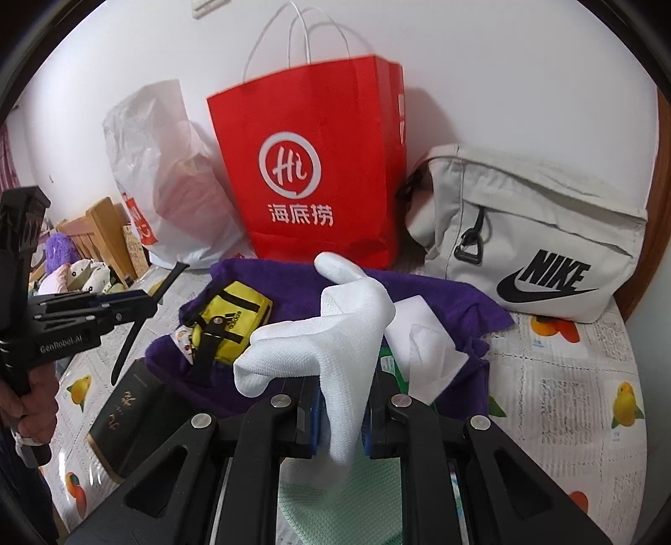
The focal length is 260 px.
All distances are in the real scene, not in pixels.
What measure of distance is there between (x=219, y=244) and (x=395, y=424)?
39.3cm

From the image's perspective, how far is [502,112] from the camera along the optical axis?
243mm

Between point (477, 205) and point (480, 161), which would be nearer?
point (480, 161)

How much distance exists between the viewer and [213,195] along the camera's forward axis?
0.355 meters

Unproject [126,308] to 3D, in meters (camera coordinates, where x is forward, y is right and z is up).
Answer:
(0.143, -0.160, -0.017)

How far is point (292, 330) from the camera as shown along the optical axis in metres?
0.107

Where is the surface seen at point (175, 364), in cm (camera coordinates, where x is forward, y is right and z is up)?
(24.9, -19.5, -9.3)

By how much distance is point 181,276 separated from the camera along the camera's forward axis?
406mm

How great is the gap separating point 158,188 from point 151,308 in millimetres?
214

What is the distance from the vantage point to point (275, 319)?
1.003 feet

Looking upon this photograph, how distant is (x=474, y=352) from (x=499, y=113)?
316 mm

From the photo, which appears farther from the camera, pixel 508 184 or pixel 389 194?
pixel 389 194

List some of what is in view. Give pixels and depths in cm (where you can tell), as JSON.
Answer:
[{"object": "towel", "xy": [444, 302], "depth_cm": 27.0}, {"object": "white glove", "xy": [335, 348], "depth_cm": 8.6}, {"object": "grey Nike bag", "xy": [533, 234], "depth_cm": 21.0}, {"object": "white tissue", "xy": [427, 348], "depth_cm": 19.1}, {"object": "yellow pouch", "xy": [228, 315], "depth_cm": 28.0}, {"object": "dark book", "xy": [125, 414]}]

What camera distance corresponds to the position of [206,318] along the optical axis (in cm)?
26.6

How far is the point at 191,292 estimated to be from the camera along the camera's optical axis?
370 mm

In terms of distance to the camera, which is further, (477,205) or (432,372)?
(477,205)

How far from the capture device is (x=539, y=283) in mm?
226

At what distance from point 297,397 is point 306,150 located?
0.255m
